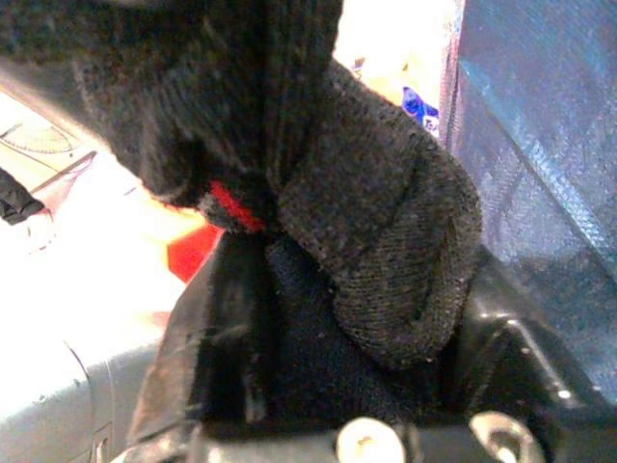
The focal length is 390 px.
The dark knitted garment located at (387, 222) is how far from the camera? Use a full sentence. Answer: Along the camera's viewing axis, the dark knitted garment located at (387, 222) is 6.0 centimetres out.
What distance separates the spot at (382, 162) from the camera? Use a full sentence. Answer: From the lens, the spot at (382, 162) is about 5.9 centimetres away.
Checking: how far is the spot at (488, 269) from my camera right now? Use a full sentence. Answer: The spot at (488, 269) lies at roughly 6.5 centimetres from the camera.
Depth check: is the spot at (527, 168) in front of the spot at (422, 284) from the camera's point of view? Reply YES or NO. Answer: NO
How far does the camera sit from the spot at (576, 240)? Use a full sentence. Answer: The spot at (576, 240) is at a depth of 25.2 centimetres.
